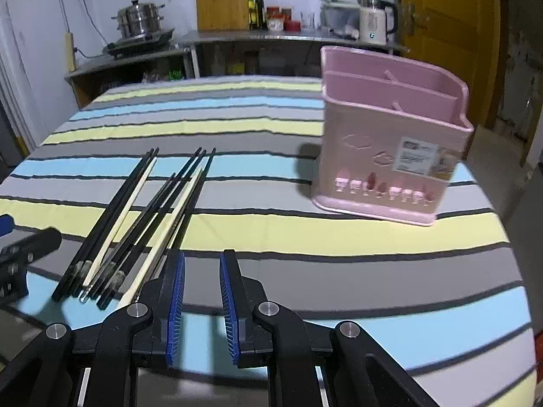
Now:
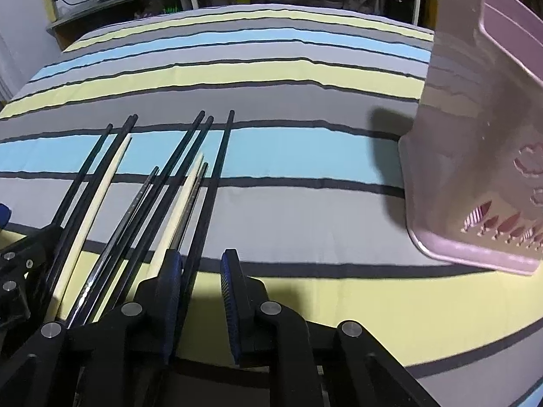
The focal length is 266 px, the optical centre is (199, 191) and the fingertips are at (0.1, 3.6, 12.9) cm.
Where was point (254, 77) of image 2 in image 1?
[232, 129]
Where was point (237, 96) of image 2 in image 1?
[220, 139]
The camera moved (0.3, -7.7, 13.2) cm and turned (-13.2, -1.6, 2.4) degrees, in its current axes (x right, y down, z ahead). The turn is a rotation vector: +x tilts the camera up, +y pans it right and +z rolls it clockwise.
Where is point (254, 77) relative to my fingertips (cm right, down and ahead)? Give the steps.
Same point in image 1: (232, 129)
Lens distortion: too large to triangulate
Depth ≈ 22.0 cm
Right of the camera ≈ 4.9 cm
Down from the camera ≈ -10.2 cm
Offset = (right, down, depth) − fingertips = (4.9, -10.2, 22.0) − (0.1, 3.6, 12.9) = (4.8, -13.8, 9.1) cm
Between the fingers? no
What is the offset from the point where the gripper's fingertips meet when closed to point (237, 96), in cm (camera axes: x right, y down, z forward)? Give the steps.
Same point in image 1: (220, 139)
Lens distortion: too large to triangulate
Depth ≈ 20.7 cm
Right of the camera ≈ 3.1 cm
Down from the camera ≈ -7.8 cm
Offset = (right, down, depth) − fingertips = (3.1, -7.8, 20.7) − (0.1, 3.6, 12.9) = (3.0, -11.4, 7.8) cm
Between the fingers? no
